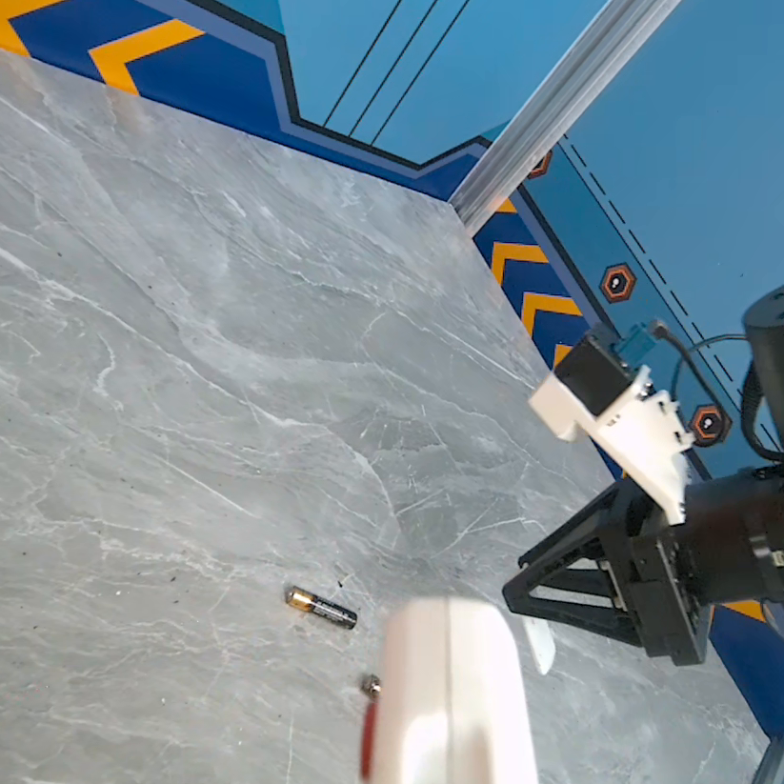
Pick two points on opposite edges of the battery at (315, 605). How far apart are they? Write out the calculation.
Physical size: about 4.5 cm
Endpoints: (285, 592), (356, 623)
Apparent size = sqrt((356 - 285)^2 + (623 - 592)^2) = 77 px
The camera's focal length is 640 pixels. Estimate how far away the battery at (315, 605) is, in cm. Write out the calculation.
Depth = focal length * physical size / apparent size = 640 * 4.5 / 77 = 37.4 cm
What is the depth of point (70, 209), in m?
0.41
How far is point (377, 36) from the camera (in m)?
0.62
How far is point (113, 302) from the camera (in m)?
0.39
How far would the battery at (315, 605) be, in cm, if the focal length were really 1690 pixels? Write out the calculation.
Depth = focal length * physical size / apparent size = 1690 * 4.5 / 77 = 98.8 cm
